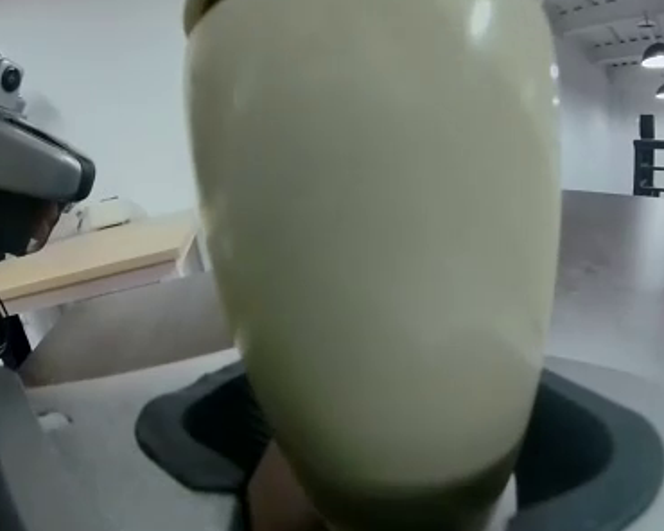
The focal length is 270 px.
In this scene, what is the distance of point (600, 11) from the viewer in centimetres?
135.8

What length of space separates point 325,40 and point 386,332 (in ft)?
0.150

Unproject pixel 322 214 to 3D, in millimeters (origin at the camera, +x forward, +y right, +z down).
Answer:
(39, -2, -7)

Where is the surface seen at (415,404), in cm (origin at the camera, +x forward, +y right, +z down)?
(4.6, 1.4, 2.6)

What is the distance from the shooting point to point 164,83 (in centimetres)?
117.4

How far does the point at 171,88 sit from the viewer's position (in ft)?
3.924

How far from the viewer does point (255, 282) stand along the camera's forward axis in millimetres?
48

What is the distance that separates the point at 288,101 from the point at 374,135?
0.046 ft

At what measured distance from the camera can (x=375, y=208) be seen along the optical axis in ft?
0.121

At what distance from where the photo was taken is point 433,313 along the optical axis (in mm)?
40

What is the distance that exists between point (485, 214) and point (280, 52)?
40mm

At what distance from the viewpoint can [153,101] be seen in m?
1.188

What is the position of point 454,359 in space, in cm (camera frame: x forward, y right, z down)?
(4.2, 2.0, 1.6)

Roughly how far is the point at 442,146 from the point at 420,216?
0.034 feet

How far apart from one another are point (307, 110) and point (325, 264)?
0.074 feet

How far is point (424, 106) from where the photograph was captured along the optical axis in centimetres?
3.2

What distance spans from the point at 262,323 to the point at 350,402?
0.070 feet

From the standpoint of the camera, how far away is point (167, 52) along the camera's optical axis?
1121 millimetres
